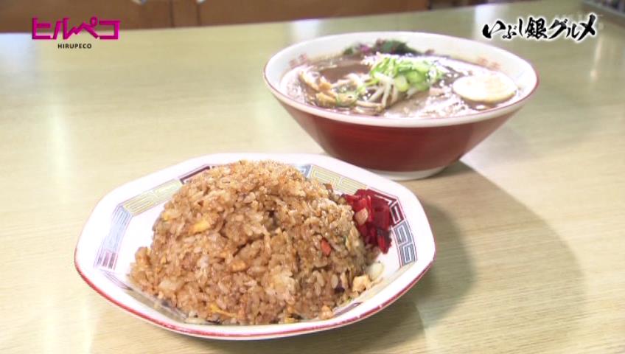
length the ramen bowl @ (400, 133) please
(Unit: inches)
Best guess, 8 in.
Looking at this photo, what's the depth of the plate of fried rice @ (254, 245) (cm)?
That's 58 cm.
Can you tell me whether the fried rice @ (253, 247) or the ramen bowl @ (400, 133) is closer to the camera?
That would be the fried rice.
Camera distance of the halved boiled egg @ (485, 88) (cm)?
Estimated at 76 cm.
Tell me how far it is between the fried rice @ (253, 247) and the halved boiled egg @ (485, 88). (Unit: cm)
Somewhere around 28 cm.
